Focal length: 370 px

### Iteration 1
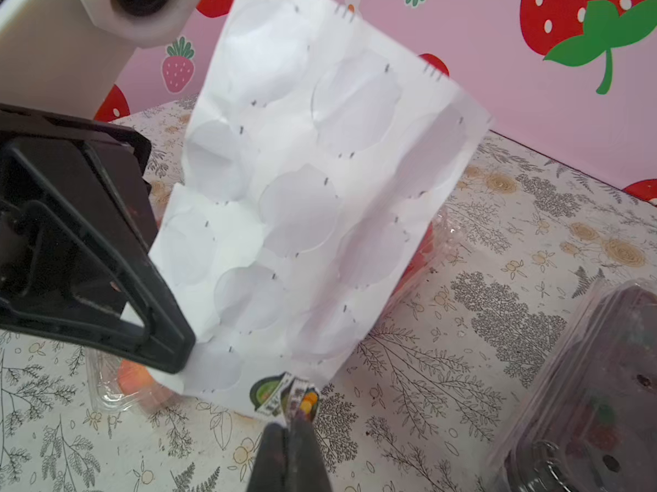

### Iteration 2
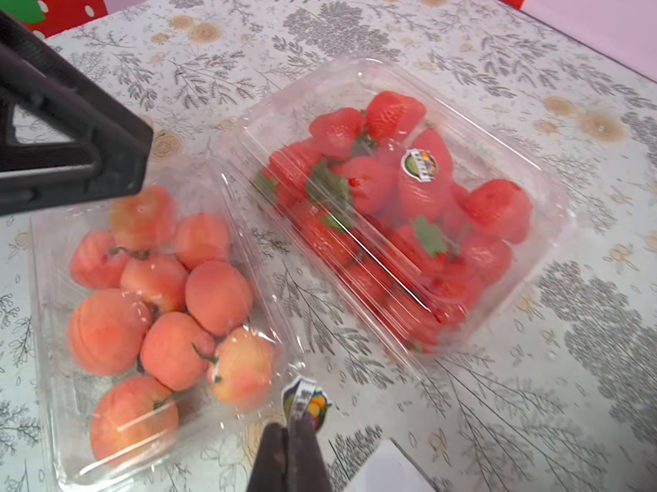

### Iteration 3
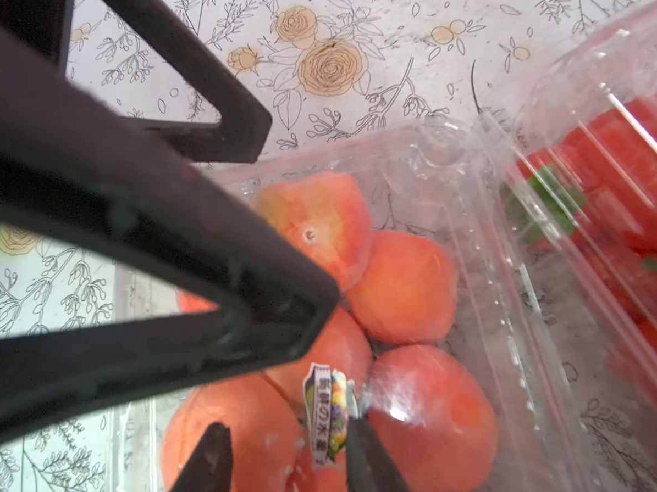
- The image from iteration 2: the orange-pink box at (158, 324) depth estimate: 8 inches
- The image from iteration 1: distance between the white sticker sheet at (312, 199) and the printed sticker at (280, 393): 3 inches

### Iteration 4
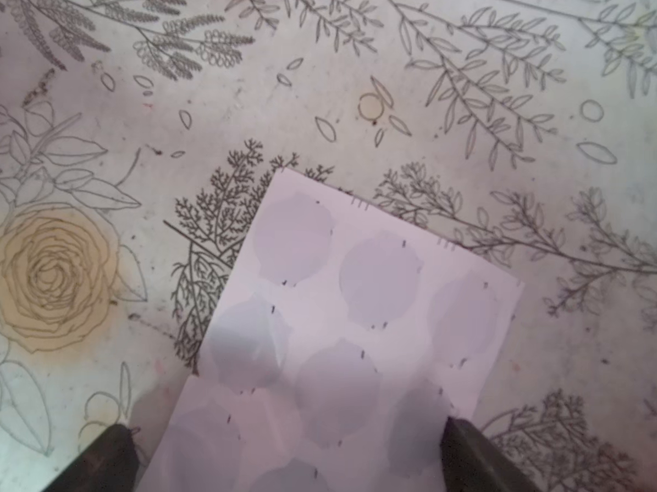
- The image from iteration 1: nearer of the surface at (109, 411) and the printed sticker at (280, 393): the printed sticker at (280, 393)

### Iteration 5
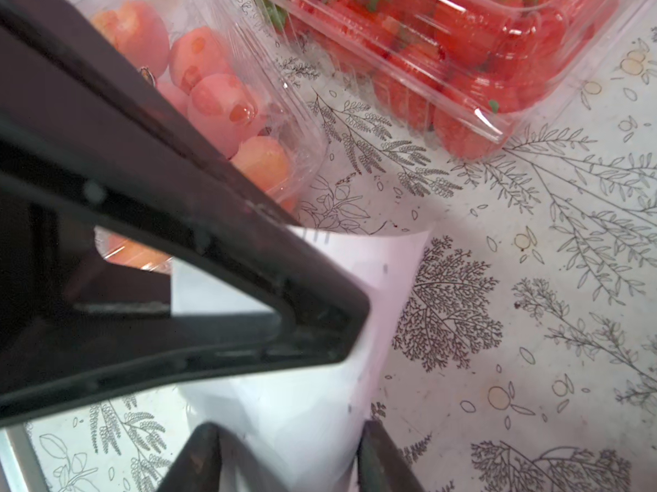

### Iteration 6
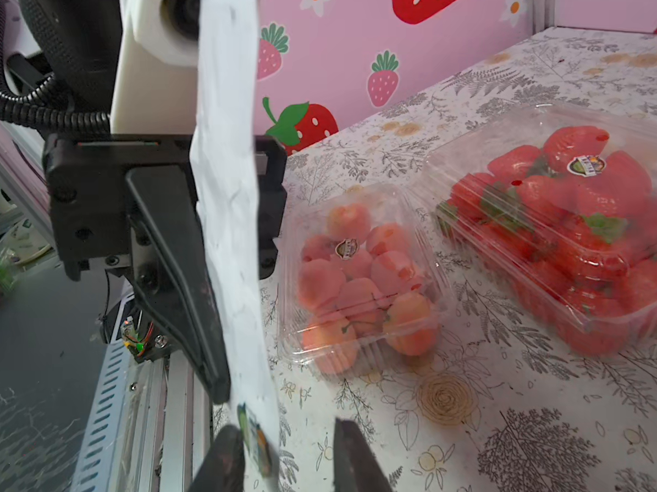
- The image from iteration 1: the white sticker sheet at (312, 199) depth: 4 inches
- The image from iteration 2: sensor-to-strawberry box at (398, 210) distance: 10 inches
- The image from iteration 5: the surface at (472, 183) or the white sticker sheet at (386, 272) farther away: the surface at (472, 183)
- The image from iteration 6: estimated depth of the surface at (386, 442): 11 inches
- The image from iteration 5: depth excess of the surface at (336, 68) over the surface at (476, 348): 2 inches
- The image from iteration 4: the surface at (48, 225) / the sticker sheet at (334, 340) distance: 3 inches
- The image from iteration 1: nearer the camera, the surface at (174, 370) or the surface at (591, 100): the surface at (174, 370)
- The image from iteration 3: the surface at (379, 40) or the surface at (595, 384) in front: the surface at (595, 384)
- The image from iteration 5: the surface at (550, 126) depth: 9 inches
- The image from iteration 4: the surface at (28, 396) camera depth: 4 inches
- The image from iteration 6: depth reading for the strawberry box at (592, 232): 11 inches
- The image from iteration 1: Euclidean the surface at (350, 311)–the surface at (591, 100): 23 inches
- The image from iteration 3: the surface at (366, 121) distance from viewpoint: 8 inches
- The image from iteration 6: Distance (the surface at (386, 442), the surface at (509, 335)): 5 inches
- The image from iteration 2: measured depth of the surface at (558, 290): 12 inches
